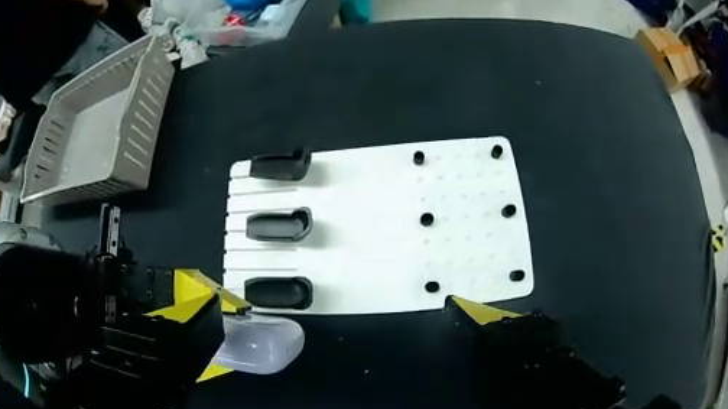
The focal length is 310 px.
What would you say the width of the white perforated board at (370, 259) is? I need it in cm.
15.6 cm
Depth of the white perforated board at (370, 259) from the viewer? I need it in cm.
26.6 cm
